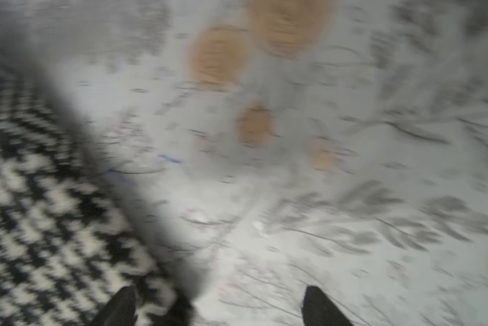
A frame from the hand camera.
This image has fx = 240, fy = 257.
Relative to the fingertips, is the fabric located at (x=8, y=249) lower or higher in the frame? Higher
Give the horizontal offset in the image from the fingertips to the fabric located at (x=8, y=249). 4.9 inches left
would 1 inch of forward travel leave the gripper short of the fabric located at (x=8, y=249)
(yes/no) Yes
